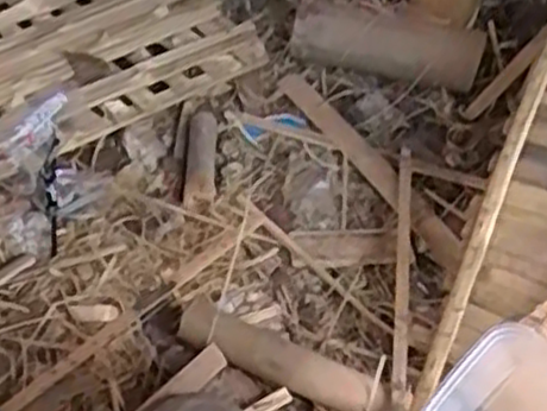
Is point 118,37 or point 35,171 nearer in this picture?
point 35,171

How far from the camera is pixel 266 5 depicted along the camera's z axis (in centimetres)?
130.8

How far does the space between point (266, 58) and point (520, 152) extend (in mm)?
475

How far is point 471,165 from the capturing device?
1.129 meters

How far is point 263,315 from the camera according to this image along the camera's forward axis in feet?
3.052

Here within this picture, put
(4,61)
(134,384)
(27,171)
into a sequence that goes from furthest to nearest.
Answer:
1. (4,61)
2. (27,171)
3. (134,384)

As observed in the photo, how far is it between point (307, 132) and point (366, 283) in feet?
0.815

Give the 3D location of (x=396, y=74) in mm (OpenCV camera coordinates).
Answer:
(173, -185, 1227)

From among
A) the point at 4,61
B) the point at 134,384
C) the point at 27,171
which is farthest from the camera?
the point at 4,61

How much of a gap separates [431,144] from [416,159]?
0.054 meters

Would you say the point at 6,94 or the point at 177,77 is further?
the point at 177,77

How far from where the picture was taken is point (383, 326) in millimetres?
965

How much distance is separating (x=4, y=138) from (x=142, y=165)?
6.90 inches

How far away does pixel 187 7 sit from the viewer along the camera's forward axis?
1285 millimetres

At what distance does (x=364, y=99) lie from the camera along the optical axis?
1194 mm

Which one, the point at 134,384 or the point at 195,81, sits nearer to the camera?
the point at 134,384

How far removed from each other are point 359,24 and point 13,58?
0.472m

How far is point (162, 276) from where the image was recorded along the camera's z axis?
3.076ft

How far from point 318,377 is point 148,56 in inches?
21.39

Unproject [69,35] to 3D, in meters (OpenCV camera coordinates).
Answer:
(-0.285, -0.238, 1.193)

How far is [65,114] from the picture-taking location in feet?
3.449

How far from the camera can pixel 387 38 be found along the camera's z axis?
119.9cm

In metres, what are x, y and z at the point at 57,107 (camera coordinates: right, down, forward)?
(-0.247, -0.112, 0.976)
